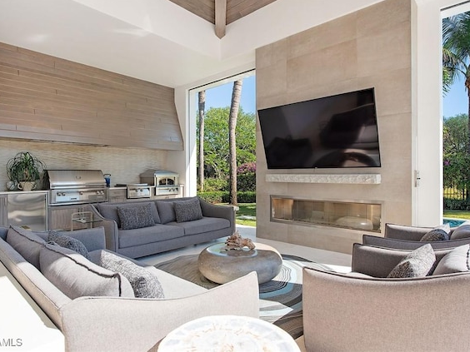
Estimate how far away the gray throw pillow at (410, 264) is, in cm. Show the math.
Edges: (391, 278), (429, 243)
True size ≈ 26.6 cm
Apparent size = √((429 − 391)² + (278 − 243)²) = 52 px
Focal length ≈ 290 px
Distance = focal length × true size ÷ apparent size = 290 × 26.6 ÷ 52 = 148.3 cm
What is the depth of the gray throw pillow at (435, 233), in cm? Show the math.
Edges: (420, 239), (449, 236)
True size ≈ 21.0 cm
Apparent size = √((449 − 420)² + (239 − 236)²) = 29 px
Distance = focal length × true size ÷ apparent size = 290 × 21.0 ÷ 29 = 210.0 cm
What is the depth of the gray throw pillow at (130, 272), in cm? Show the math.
Edges: (103, 249), (160, 298)
True size ≈ 34.7 cm
Apparent size = √((160 − 103)² + (298 − 249)²) = 75 px
Distance = focal length × true size ÷ apparent size = 290 × 34.7 ÷ 75 = 134.2 cm
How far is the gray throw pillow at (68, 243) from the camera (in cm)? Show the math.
Edges: (47, 235), (88, 251)
True size ≈ 33.6 cm
Apparent size = √((88 − 47)² + (251 − 235)²) = 44 px
Distance = focal length × true size ÷ apparent size = 290 × 33.6 ÷ 44 = 221.5 cm
